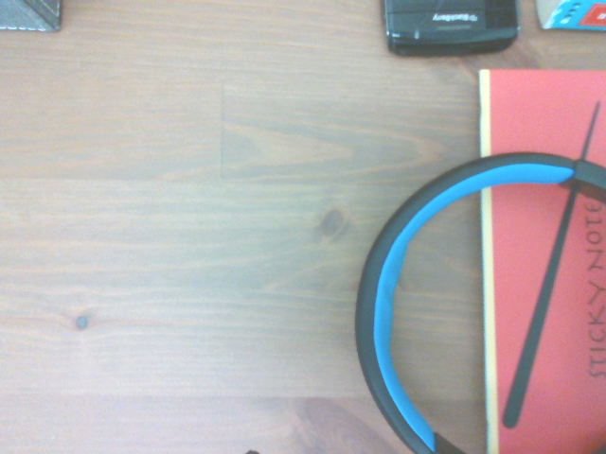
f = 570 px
**Question:** distance from camera to the headband @ (394, 274), in centimeters?
**Answer:** 22.9

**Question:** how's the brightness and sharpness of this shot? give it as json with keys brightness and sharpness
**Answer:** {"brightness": "bright, a bit washed out", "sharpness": "slightly soft"}

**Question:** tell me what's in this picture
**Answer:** a wooden surface with a black and blue curved band lying partly over a red sticky note pad, plus a blackberry device and parts of a couple of other items along the top edge.

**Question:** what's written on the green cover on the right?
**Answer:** the cover's red, and it says "sticky note"

**Question:** Estimate depth: the notebook @ (544, 236). Answer in centimeters.
**Answer:** 24.7

**Question:** Determine whether the surface at (587, 347) is positioned at a distance of less than 40 cm from the camera. Yes or no?
**Answer:** Yes.

